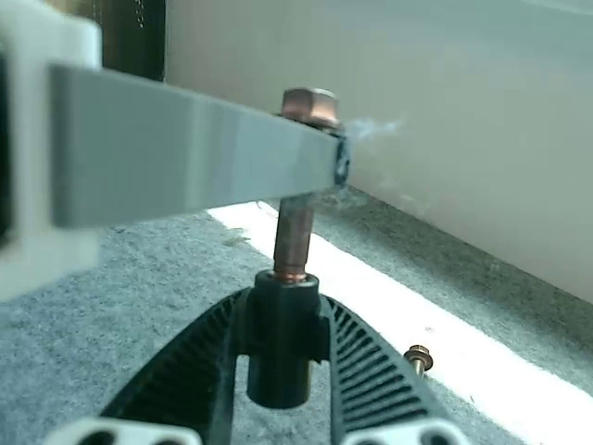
Need the closer of pixel [444, 24] and pixel [311, 291] to the camera.
pixel [311, 291]

Say the depth of pixel [426, 146].
47.8 cm

From the black sleeve located at [279, 356], how far is pixel [161, 361]?
3.3 cm

How far away from the viewer does pixel [327, 138] sit?
12.1 cm

Work out how far the black sleeve located at [279, 356] is from the camera's viewpoint.
11.1 cm

depth of pixel [161, 361]
8.9 cm

Please determine how far apart pixel [444, 24] and pixel [327, 138] are.
38.3 cm

